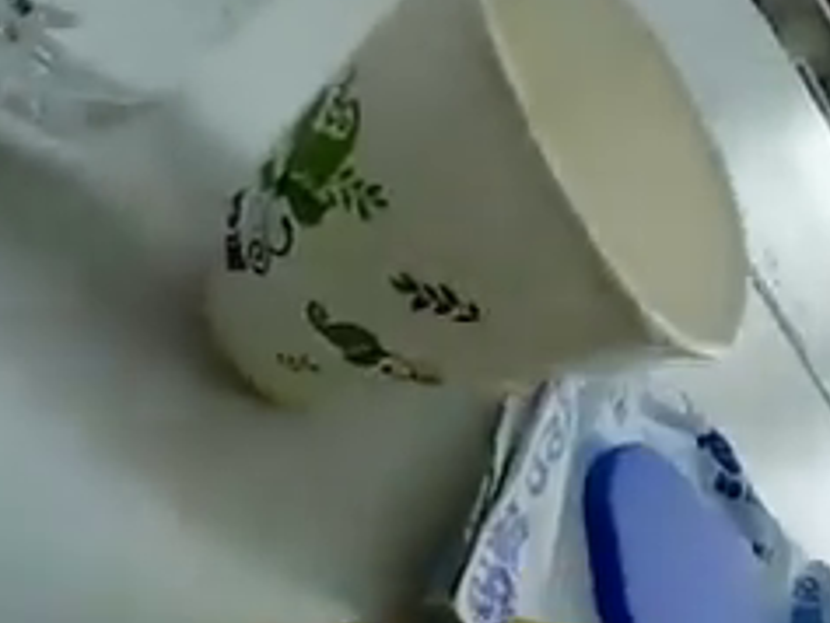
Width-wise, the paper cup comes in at 5.6 cm.
